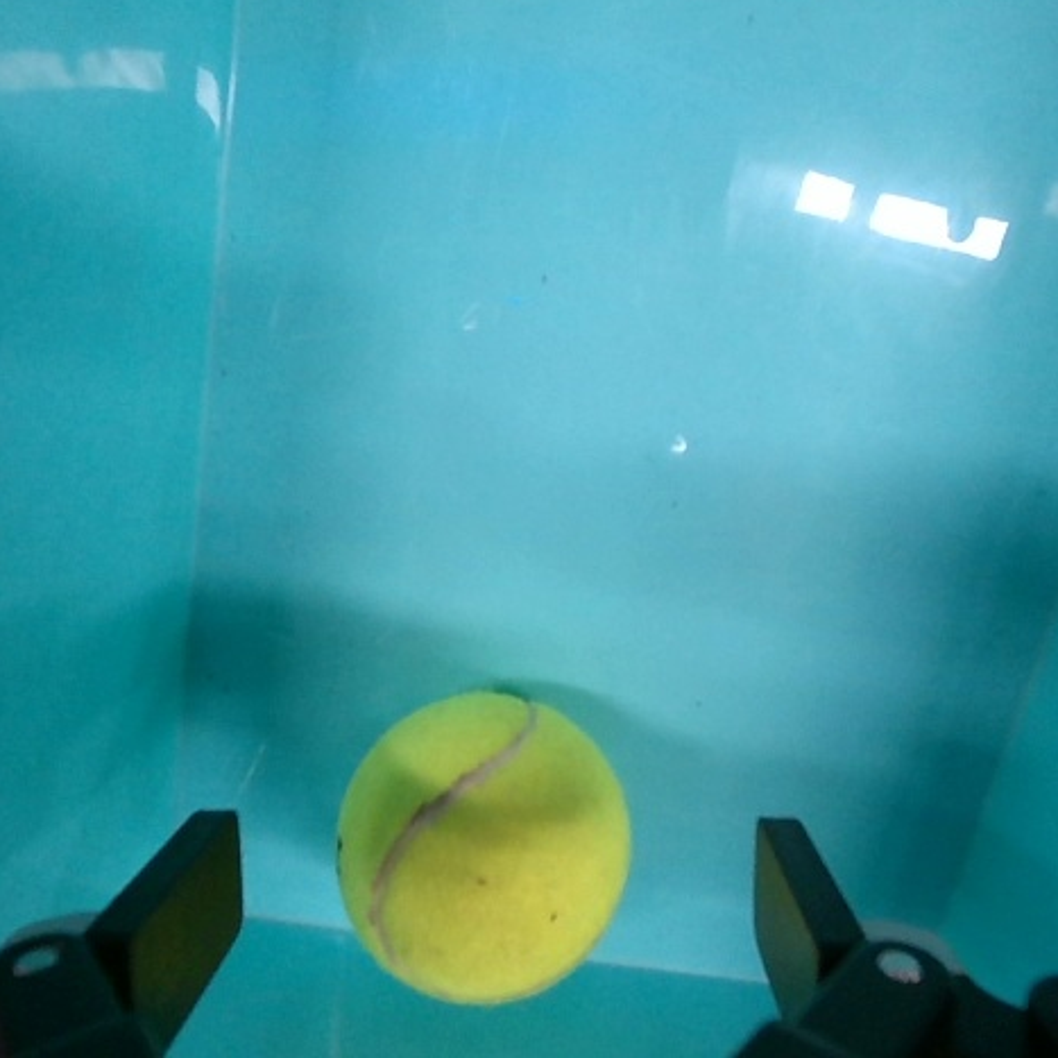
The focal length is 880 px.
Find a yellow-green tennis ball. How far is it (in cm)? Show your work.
Pixel: (483, 843)
Endpoints: (483, 692), (483, 1002)
Span in pixels = 1002 - 692 = 310 px
Actual span ≈ 6.2 cm
Depth = focal length · actual span / span in pixels = 880 · 6.2 / 310 = 17.6 cm
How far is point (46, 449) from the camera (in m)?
0.147
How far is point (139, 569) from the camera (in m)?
0.187
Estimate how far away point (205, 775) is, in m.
0.227
